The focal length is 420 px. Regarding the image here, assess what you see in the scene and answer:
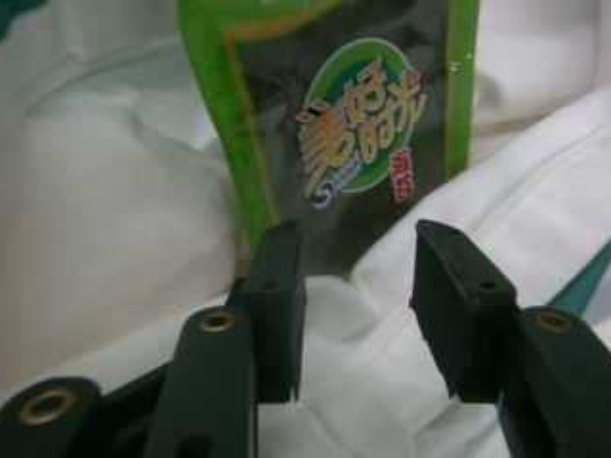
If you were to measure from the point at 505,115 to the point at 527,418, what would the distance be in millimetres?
175

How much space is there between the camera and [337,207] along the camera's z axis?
155 mm

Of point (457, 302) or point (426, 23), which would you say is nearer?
point (457, 302)

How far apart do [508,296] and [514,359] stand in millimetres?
10

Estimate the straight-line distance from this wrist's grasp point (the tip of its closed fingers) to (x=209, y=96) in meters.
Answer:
0.060

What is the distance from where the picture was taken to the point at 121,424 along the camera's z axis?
61 mm

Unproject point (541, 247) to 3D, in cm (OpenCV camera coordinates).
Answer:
(7.3, 0.6, 12.5)

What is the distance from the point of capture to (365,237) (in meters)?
0.168

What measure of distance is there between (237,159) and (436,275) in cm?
7.3

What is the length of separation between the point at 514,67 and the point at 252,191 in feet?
0.499

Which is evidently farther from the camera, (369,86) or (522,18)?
(522,18)

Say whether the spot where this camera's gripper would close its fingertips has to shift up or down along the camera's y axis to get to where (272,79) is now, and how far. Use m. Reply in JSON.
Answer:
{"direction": "up", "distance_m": 0.052}

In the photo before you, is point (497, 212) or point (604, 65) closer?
point (497, 212)

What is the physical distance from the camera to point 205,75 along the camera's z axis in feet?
0.374

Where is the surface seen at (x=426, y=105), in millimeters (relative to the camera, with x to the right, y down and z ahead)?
(47, -48, 159)

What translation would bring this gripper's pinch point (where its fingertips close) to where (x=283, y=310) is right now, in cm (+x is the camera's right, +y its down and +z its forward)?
(-1.7, 0.6, -4.1)

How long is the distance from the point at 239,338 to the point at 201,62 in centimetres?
8.0

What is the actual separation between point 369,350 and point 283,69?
89mm

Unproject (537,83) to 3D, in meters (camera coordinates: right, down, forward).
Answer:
(0.117, -0.074, 0.204)

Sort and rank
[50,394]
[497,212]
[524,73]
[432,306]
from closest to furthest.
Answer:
[50,394]
[432,306]
[497,212]
[524,73]

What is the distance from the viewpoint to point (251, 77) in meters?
0.121

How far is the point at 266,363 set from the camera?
0.242 ft

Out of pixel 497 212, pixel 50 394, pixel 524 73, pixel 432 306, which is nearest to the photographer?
pixel 50 394

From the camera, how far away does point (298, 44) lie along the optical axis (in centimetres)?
12.4

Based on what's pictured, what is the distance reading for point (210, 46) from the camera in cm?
11.2

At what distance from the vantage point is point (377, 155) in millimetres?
156

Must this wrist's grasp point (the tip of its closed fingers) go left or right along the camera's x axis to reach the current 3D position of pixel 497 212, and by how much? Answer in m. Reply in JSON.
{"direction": "right", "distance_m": 0.047}
